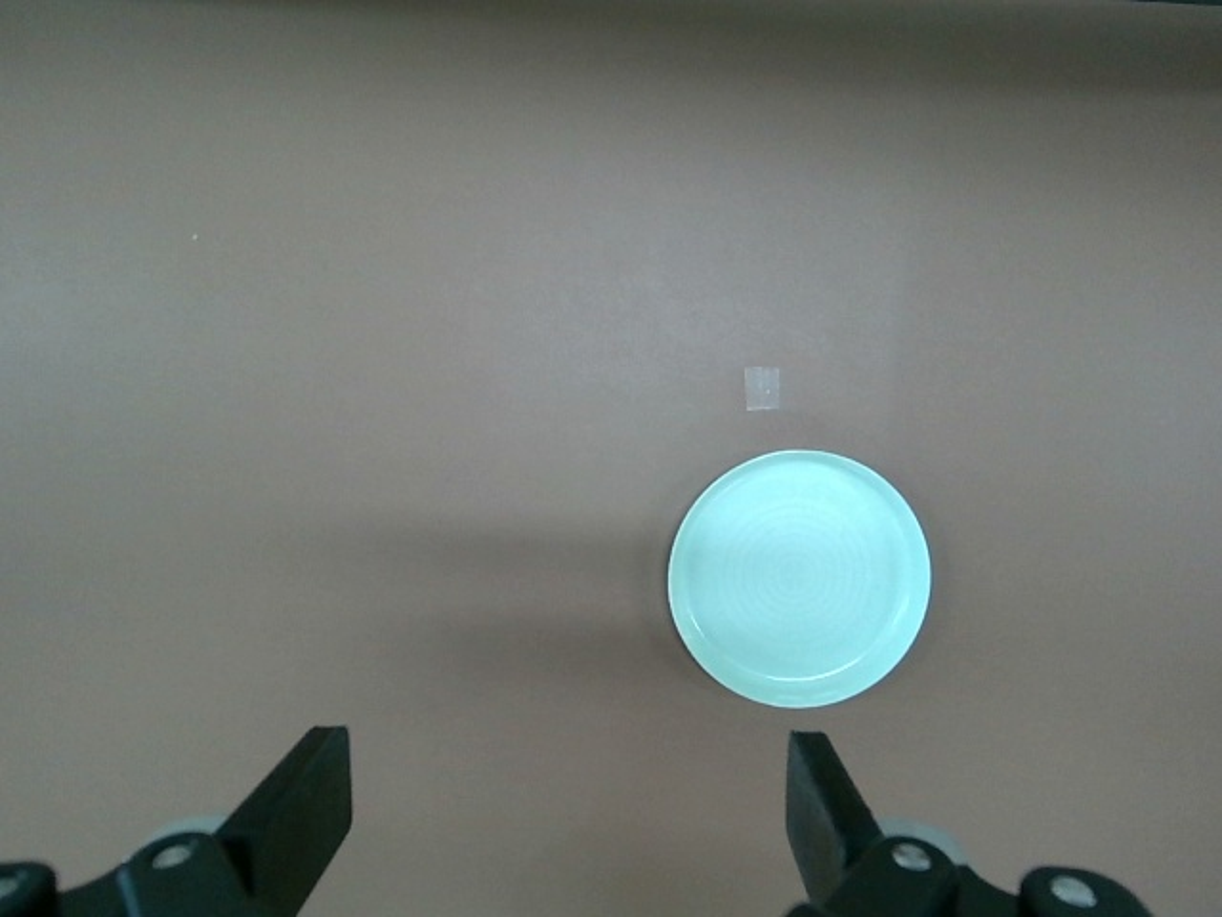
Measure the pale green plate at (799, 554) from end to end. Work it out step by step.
Physical size ≈ 18.6 cm
Opposite edges: (669, 578), (930, 578)
Apparent size = 930 − 669 = 261 px
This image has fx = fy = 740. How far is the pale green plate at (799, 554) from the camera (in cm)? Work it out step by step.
Depth = focal length × physical size ÷ apparent size = 740 × 18.6 ÷ 261 = 52.7 cm
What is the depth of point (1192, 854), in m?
0.541
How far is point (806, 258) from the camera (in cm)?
51.9
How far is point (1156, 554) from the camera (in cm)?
52.6
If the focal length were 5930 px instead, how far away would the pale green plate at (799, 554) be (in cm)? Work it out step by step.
Depth = focal length × physical size ÷ apparent size = 5930 × 18.6 ÷ 261 = 422.6 cm
